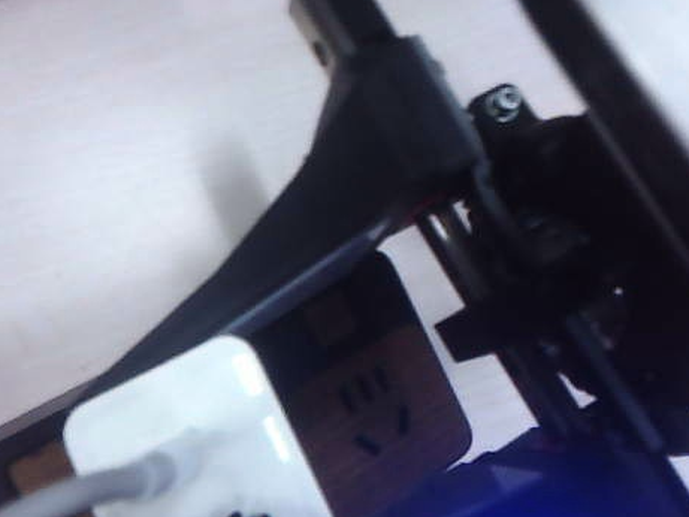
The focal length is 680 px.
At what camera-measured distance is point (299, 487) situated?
0.102 m

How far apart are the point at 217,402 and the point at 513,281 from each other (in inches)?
2.51

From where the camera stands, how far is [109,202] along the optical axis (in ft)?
0.659

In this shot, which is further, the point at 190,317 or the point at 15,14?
the point at 15,14

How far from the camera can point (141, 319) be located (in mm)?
202

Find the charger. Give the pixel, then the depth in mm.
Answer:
(206, 466), 100 mm

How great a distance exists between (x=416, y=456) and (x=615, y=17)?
6.19 inches

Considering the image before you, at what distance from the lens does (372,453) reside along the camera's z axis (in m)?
0.191

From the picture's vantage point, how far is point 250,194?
0.219m

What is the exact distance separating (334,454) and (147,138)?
110mm

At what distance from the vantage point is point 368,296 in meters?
0.195

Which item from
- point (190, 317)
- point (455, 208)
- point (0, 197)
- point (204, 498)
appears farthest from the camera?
point (0, 197)

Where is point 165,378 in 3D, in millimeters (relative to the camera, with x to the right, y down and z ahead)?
(-27, 18, 101)

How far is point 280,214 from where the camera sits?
4.91 inches

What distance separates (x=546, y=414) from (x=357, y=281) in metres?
0.069

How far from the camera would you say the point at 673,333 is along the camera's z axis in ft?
0.411

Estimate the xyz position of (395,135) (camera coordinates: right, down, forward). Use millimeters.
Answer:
(9, -22, 119)
